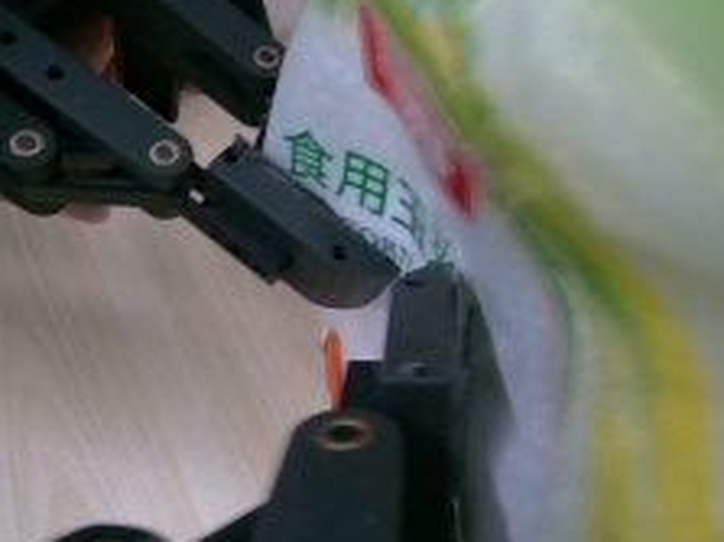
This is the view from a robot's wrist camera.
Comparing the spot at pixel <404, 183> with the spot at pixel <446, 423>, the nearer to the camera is the spot at pixel <446, 423>.
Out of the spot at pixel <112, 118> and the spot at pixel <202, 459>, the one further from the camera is the spot at pixel <202, 459>.
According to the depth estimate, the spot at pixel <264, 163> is 0.136m from the camera.
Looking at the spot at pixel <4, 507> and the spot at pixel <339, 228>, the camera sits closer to the spot at pixel <339, 228>.
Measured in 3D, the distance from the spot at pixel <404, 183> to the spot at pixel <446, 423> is 0.050m.
